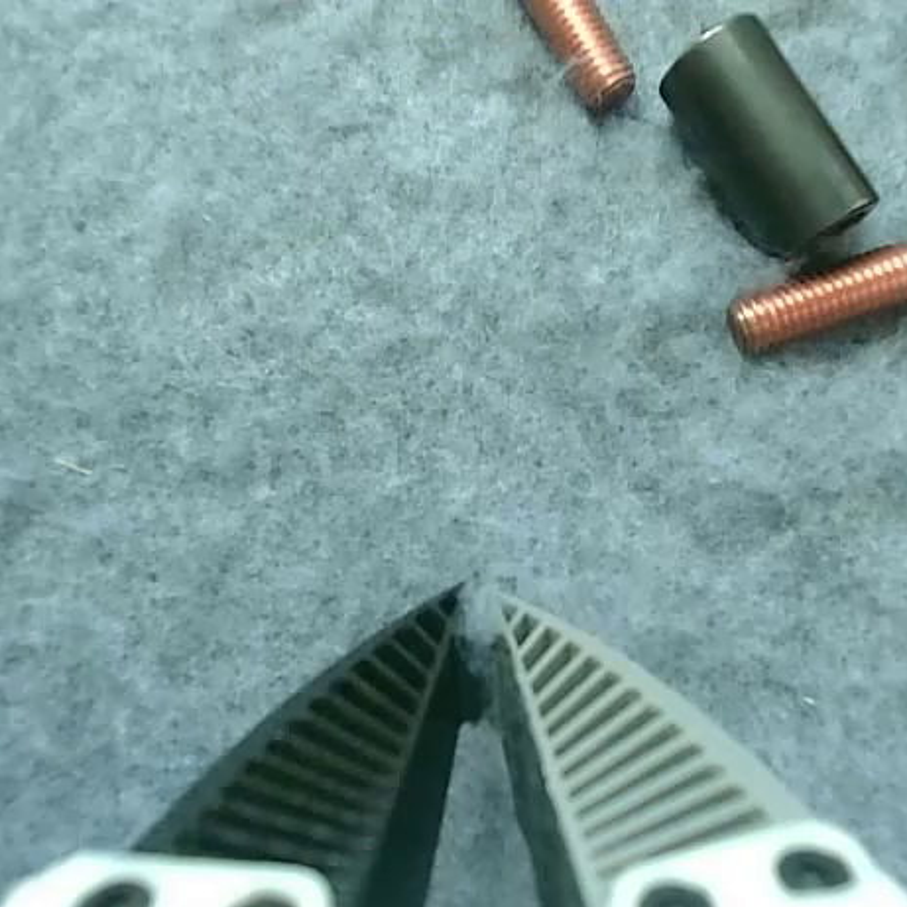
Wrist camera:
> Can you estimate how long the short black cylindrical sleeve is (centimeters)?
approximately 3.5 cm
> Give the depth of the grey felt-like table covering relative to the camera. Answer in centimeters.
approximately 14.3 cm
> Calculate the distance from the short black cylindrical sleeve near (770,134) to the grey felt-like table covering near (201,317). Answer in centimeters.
approximately 9.1 cm
